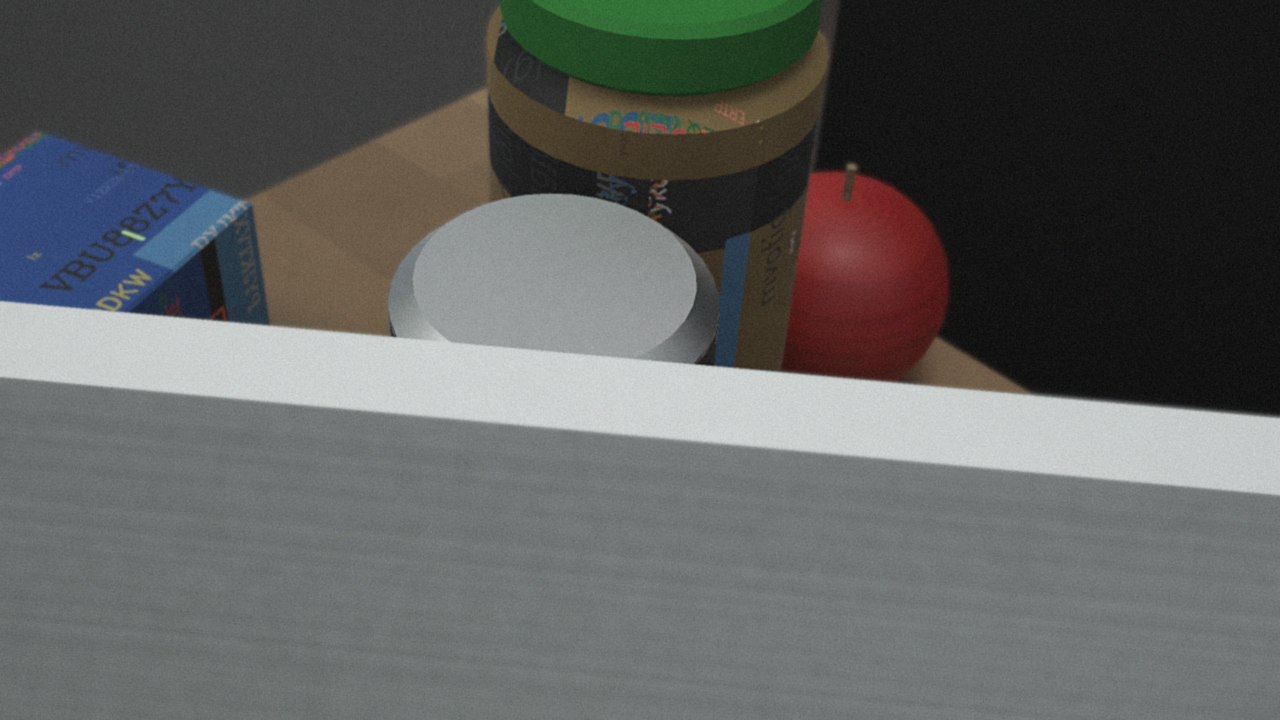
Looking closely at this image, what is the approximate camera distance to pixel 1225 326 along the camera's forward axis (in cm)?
62.8

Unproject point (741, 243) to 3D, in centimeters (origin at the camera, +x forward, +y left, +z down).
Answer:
(30.1, -2.0, -2.3)

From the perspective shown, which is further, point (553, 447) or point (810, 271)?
point (810, 271)

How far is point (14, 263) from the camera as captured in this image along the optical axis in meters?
0.335

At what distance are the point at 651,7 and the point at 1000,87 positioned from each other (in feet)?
1.362

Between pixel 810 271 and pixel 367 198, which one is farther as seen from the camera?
pixel 367 198

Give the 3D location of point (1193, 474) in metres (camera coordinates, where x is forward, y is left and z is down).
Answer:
(0.164, -0.060, 0.012)

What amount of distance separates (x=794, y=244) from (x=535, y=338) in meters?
0.103

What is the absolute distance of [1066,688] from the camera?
0.188 meters

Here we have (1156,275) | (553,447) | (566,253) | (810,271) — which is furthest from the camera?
(1156,275)

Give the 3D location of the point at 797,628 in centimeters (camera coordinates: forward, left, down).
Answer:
(18.4, -1.9, 3.3)

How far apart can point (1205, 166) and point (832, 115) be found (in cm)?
19.0

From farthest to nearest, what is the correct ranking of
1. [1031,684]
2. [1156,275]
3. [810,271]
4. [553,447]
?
[1156,275] → [810,271] → [1031,684] → [553,447]

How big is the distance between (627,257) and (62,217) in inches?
6.53

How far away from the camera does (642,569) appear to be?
179 millimetres

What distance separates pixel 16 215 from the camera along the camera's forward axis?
1.140 feet

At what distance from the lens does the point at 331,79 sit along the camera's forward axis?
1.821m

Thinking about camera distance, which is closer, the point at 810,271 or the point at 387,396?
the point at 387,396

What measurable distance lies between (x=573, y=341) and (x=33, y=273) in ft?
0.527

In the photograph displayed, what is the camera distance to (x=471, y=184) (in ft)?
1.599

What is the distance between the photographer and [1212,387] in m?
0.647

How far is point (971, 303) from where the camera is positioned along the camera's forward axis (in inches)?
28.48

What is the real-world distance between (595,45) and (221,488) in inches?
4.95
